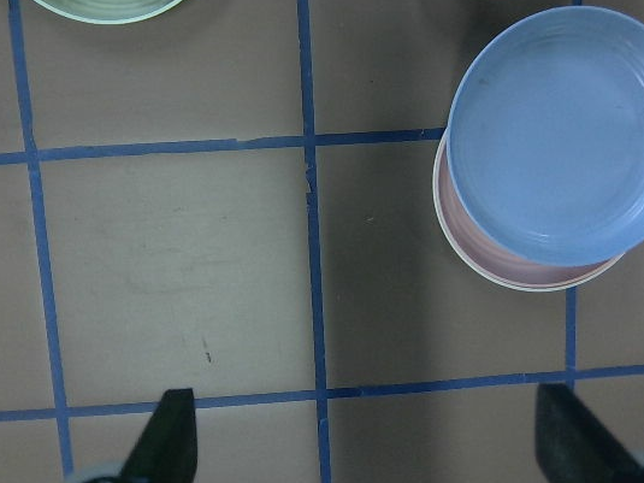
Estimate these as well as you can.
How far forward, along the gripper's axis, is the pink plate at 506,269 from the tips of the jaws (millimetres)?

345

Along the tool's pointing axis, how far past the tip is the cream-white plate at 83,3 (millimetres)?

326

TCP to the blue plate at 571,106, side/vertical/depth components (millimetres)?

right by 209, up by 100, forward by 351

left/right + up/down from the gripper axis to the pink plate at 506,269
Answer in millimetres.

right by 155, down by 46

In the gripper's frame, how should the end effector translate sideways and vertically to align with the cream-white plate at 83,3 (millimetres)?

left by 211, up by 185

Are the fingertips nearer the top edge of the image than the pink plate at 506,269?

no

